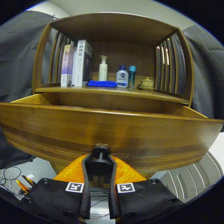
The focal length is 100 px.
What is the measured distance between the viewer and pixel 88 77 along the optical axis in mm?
490

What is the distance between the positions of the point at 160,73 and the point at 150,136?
0.506 m

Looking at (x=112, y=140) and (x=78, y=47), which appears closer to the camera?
(x=112, y=140)

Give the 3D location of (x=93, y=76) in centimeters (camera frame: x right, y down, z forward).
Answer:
(-10.7, -25.0, 57.8)

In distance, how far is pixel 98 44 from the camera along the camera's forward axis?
1.688 ft

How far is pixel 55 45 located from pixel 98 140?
0.489 metres

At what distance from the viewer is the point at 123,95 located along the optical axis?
27.4cm

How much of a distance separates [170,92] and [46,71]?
0.902 m

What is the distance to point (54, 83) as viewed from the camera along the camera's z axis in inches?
15.50

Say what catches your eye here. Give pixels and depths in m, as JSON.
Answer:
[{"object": "folded blue cloth", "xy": [102, 83], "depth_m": 0.442}, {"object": "small pump bottle", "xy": [122, 76], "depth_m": 0.478}, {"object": "white pump bottle", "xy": [102, 69], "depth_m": 0.476}, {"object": "lidded ceramic cup", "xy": [147, 82], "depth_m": 0.499}, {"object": "wooden countertop", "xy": [164, 96], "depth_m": 0.289}]

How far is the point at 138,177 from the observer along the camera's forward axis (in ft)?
0.255

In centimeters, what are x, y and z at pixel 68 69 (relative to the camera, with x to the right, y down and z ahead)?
(-18.6, -22.1, 38.5)

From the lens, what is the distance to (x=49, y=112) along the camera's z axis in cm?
12.4

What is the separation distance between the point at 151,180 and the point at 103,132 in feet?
0.298

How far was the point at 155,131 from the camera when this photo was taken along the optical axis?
0.440ft

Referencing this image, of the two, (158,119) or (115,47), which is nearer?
(158,119)

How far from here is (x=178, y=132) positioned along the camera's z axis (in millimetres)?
136

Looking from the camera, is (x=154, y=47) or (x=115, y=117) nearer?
(x=115, y=117)
